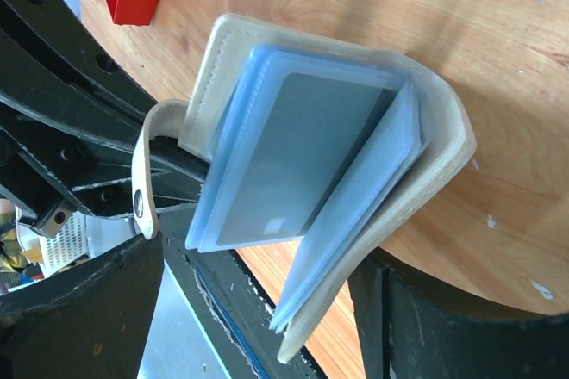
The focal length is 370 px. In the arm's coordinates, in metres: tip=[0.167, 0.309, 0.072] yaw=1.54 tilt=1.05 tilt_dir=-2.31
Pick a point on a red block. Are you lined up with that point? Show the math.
Red block: at (126, 10)
Spot straight below the gripper: (265, 234)
Offset right in the picture ≈ -0.228 m
Offset up in the picture ≈ 0.124 m
Picture right, in the arm's axes = (cos(yaw), sin(yaw)) = (cos(1.54), sin(1.54)) = (0.031, 1.000)
Picture up, in the arm's axes = (-sin(yaw), cos(yaw)) = (-1.000, 0.031)
Move = offset right · picture right + offset up · picture up = -0.228 · (0.031, 1.000) + 0.124 · (-1.000, 0.031) = (-0.131, -0.224) m
Target = tip + move = (0.167, 0.309) + (-0.131, -0.224) = (0.036, 0.085) m
Distance to move = √((-0.131)² + (-0.224)²) = 0.259 m
Lined up (within 0.02 m)? 0.259 ≥ 0.02, so no
